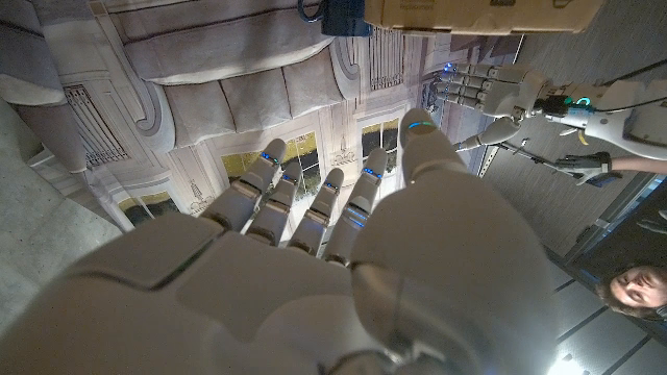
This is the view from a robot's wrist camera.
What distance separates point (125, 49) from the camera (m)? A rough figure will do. ~0.55 metres
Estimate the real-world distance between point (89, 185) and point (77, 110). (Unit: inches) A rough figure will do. ~8 inches
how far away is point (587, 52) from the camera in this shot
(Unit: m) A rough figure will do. ~1.17 metres
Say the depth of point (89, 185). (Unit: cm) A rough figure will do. ~65 centimetres
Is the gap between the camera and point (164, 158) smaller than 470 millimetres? No
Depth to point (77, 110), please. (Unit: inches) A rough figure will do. ~23 inches
